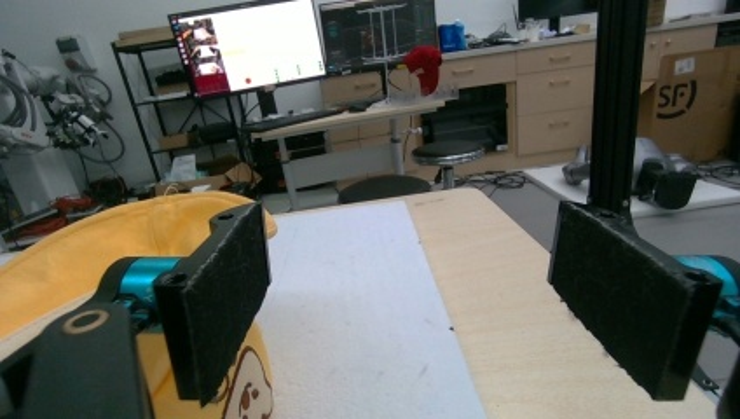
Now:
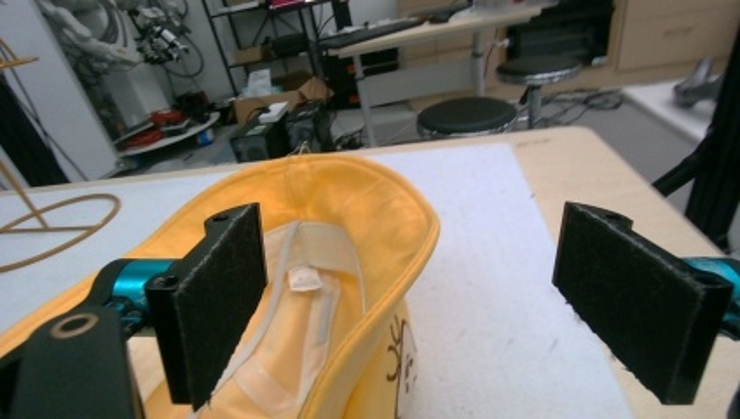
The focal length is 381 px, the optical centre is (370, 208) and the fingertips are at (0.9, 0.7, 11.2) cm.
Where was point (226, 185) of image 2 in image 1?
[75, 228]
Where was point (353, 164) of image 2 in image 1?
[217, 199]
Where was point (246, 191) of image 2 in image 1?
[103, 234]
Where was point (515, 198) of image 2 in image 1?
[404, 245]
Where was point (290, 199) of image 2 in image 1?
[152, 241]
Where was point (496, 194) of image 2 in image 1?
[386, 243]
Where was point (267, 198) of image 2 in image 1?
[127, 240]
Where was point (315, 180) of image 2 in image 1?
[178, 219]
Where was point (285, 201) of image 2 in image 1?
[146, 243]
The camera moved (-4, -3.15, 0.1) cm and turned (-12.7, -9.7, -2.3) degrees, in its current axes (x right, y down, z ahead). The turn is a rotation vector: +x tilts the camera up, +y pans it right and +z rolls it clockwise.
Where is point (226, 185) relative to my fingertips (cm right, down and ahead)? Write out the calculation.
In image 1: (75, 228)
Lens distortion: small
Without the rotation = (75, 228) rotated by (12.7, 9.7, 2.3) degrees = (165, 135)
Parallax in x = 165 - 226 = -61 px
Pixels from centre = 165 - 370 = -205 px
Depth = (focal length × move right - pixels from centre × move ahead) / parallax = (381 × (-4) - (-205) × 0.1) / (-61) = (-1524 - (-20.5)) / (-61) = -1503.5 / (-61) = 24.6 cm
Right of the camera = (x - centre x) × depth / focal length = (226 - 370) × 24.6 / 381 = -9.3 cm
Down from the camera = (y - centre y) × depth / focal length = (185 - 208) × 24.6 / 381 = -1.5 cm
From the fingertips = (right, down, depth) - fingertips = (-9.3, -1.5, 24.6) - (0.9, 0.7, 11.2) = (-10.2, -2.2, 13.4) cm
If I closed now, would that point be between the fingertips? no
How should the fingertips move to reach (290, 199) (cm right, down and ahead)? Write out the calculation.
In image 1: (152, 241)
Lens distortion: small
Without the rotation = (152, 241) rotated by (12.7, 9.7, 2.3) degrees = (230, 150)
Parallax in x = 230 - 290 = -60 px
Pixels from centre = 230 - 370 = -140 px
Depth = (focal length × move right - pixels from centre × move ahead) / parallax = (381 × (-4) - (-140) × 0.1) / (-60) = (-1524 - (-14)) / (-60) = -1510 / (-60) = 25.2 cm
Right of the camera = (x - centre x) × depth / focal length = (290 - 370) × 25.2 / 381 = -5.3 cm
Down from the camera = (y - centre y) × depth / focal length = (199 - 208) × 25.2 / 381 = -0.6 cm
From the fingertips = (right, down, depth) - fingertips = (-5.3, -0.6, 25.2) - (0.9, 0.7, 11.2) = (-6.2, -1.3, 14.0) cm
If I closed now, would that point be between the fingertips? no
